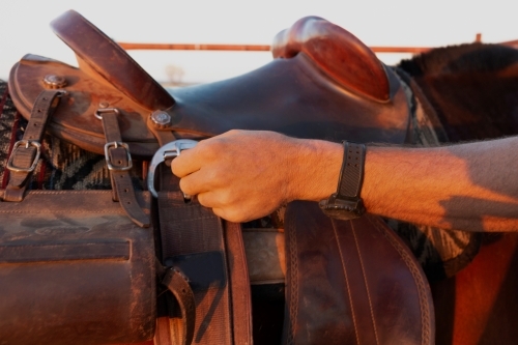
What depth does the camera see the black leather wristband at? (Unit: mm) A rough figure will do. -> 523
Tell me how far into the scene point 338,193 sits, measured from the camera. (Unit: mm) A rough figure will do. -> 523
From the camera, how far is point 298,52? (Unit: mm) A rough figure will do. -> 748
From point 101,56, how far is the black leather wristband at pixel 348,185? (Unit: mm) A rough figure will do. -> 236
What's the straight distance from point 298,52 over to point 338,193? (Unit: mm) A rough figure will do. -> 271
